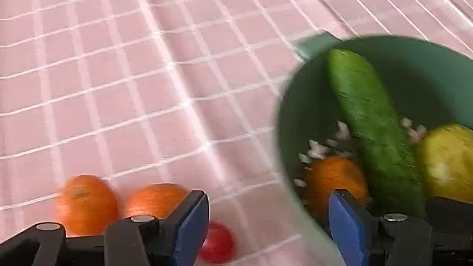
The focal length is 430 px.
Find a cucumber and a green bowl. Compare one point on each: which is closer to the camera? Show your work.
Cucumber: pixel (387, 158), depth ≈ 27.0 cm
Green bowl: pixel (435, 87), depth ≈ 32.4 cm
Compare the depths: 27.0 < 32.4
Answer: cucumber
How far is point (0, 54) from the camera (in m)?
0.37
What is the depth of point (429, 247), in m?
0.09
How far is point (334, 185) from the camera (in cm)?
26.9
